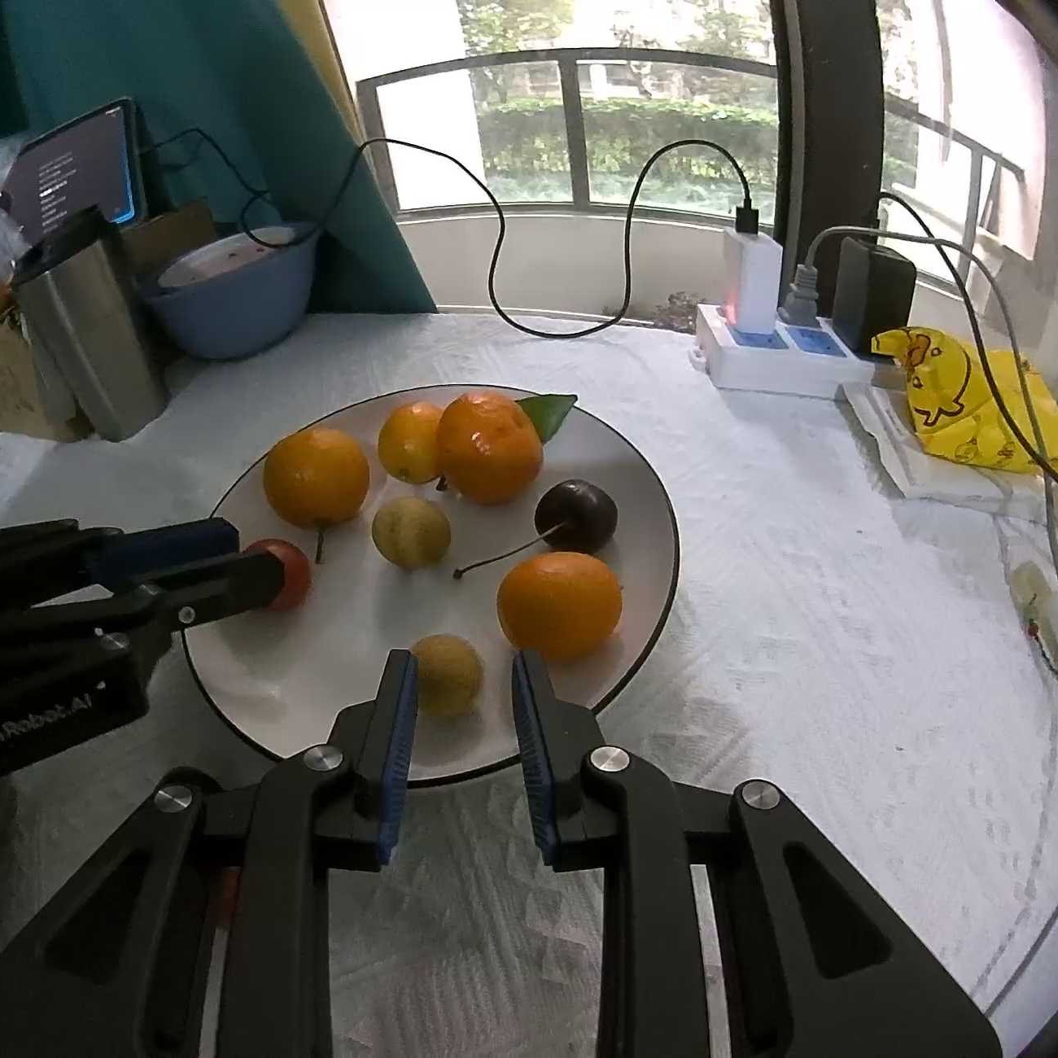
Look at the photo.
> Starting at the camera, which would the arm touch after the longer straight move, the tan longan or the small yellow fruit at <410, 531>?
the small yellow fruit
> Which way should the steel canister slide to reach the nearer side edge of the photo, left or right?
left
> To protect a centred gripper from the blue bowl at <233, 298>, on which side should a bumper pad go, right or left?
left
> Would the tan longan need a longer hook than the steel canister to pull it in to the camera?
no
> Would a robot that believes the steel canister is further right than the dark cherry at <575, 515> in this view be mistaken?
yes
